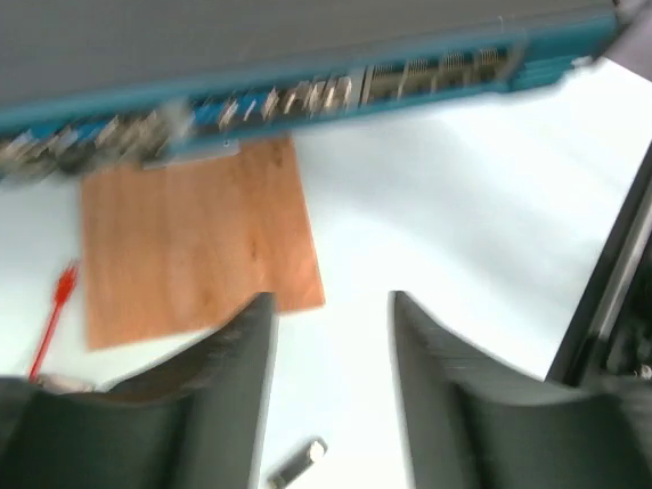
need distance the plug at column 66, row 278 to the wooden board at column 196, row 236
Use millimetres. Number only.
Answer: 128
need distance the spot at column 640, row 127 to the spot at column 591, row 34
Use millimetres. Number only.
Answer: 448
need distance the spot at column 220, row 90 to the spot at column 29, row 140
Use millimetres. Number only.
Answer: 66
need distance the spot at column 195, row 92 to the spot at column 596, row 216
Use millimetres. Number only.
Answer: 477
The plug at column 66, row 278 is less than 900 millimeters from camera, true?
Answer: yes
I want the one farther from the camera, the spot at column 195, row 92 or the wooden board at column 196, row 236.
Answer: wooden board at column 196, row 236
